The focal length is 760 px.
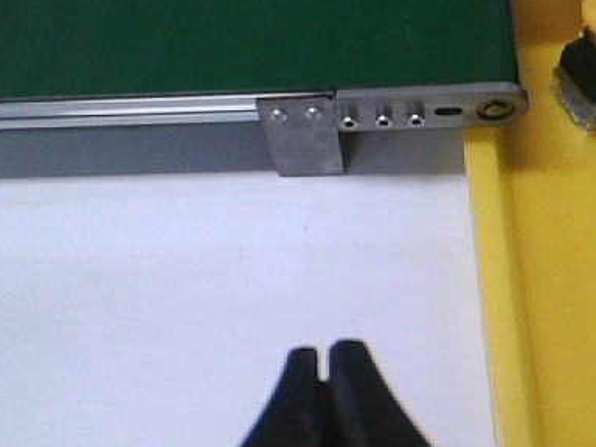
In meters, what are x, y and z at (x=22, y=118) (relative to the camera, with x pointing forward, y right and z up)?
(0.341, -0.121, 0.046)

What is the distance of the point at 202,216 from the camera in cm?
38.5

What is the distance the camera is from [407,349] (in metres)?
0.339

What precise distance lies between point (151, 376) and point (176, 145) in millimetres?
122

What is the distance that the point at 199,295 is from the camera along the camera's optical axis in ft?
1.202

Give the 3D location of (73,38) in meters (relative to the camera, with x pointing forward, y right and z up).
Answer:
(0.349, -0.102, 0.084)

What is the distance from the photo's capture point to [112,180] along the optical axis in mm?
401

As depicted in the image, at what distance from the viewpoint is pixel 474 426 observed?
32.0cm

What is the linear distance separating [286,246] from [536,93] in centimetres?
15.0

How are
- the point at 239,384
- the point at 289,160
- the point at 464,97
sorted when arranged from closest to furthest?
the point at 464,97 < the point at 239,384 < the point at 289,160

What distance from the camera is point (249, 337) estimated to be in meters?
0.354

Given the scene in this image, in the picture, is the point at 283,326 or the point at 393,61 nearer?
the point at 393,61

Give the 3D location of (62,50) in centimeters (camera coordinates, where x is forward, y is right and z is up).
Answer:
(34.7, -10.6, 7.8)

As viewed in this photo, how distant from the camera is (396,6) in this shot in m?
0.332

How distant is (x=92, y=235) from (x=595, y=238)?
24.4cm

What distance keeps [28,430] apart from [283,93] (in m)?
0.187

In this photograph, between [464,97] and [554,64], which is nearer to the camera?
[464,97]

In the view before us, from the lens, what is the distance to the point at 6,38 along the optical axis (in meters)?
0.354

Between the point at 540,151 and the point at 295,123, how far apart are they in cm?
12.6

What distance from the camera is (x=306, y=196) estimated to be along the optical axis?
0.381 metres

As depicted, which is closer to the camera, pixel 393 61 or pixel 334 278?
pixel 393 61

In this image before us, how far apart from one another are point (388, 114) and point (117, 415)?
0.179 meters

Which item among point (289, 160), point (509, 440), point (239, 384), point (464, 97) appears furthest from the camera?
point (289, 160)
